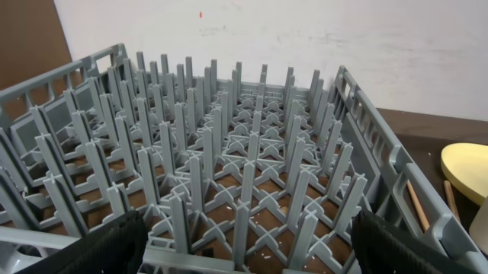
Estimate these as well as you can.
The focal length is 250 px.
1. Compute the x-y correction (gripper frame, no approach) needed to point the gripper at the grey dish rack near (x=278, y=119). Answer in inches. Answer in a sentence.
In the gripper's frame, pointing the fingers straight at the grey dish rack near (x=278, y=119) calls for a shift of 2.4 inches to the right and 4.1 inches down.
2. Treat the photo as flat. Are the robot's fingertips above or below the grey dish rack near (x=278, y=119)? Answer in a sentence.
In the photo, the robot's fingertips are below the grey dish rack near (x=278, y=119).
